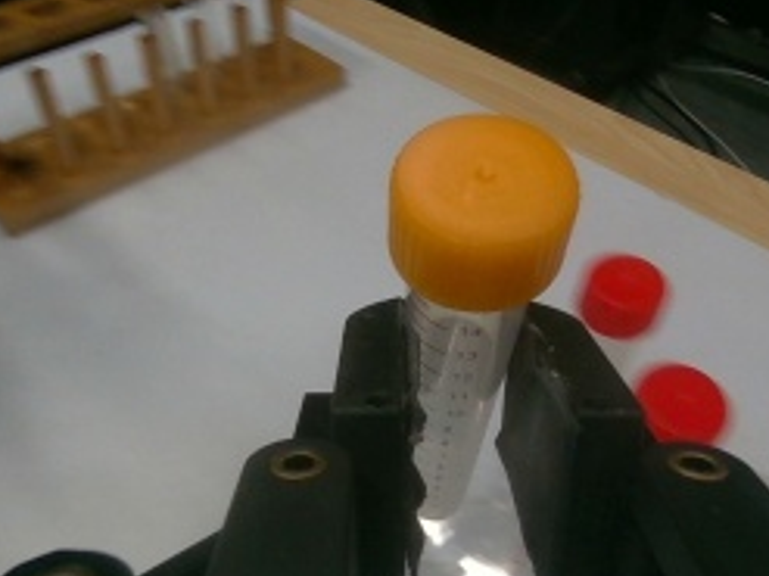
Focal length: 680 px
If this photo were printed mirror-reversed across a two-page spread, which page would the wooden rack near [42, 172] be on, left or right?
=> right
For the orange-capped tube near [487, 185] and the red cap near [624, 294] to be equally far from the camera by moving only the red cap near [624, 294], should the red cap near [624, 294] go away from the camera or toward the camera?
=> toward the camera
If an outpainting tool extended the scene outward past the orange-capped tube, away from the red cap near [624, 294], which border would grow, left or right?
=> left
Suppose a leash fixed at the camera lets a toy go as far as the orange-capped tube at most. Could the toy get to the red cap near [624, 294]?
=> no
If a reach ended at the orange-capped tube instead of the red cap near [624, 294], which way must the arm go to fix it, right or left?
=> right
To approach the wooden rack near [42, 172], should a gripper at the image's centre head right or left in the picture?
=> left
